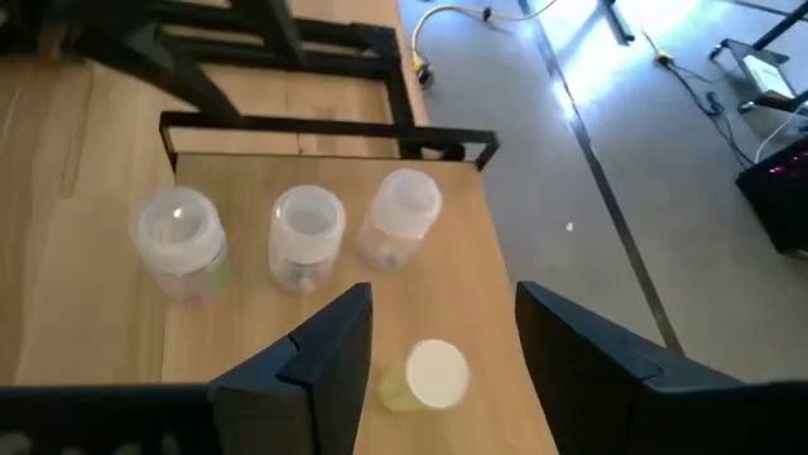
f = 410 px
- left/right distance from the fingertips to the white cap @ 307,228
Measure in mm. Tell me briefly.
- For the white cap @ 307,228: 58 mm to the left.
